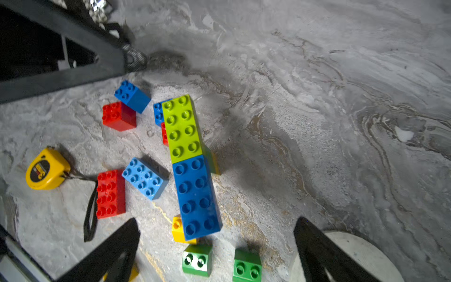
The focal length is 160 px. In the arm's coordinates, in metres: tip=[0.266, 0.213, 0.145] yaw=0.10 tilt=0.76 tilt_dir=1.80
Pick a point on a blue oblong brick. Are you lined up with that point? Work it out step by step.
Blue oblong brick: at (196, 197)
Where the gripper would land if lowered vertically: (231, 205)
Error right in the picture ≈ -0.026 m
Error up in the picture ≈ 0.014 m
Picture right, in the arm's axes = (cos(yaw), sin(yaw)) = (cos(0.10), sin(0.10)) = (0.995, 0.100)
Picture up, in the arm's axes = (-sin(yaw), cos(yaw)) = (-0.100, 0.995)
Move = error right × picture right + error up × picture up = -0.026 × (0.995, 0.100) + 0.014 × (-0.100, 0.995) = (-0.027, 0.011) m
Target = tip + move = (0.266, 0.213) + (-0.027, 0.011) = (0.239, 0.224) m
Distance to move = √((-0.027)² + 0.011²) = 0.029 m
Lined up (within 0.02 m)? 0.029 ≥ 0.02, so no
